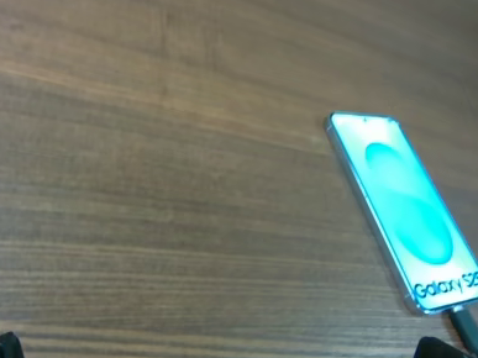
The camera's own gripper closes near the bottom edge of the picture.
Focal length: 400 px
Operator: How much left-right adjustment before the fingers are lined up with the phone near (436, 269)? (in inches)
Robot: right by 5.1
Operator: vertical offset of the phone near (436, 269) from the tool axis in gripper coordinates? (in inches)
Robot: down by 2.5
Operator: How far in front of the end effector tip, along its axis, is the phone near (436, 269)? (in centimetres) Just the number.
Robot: 13.2
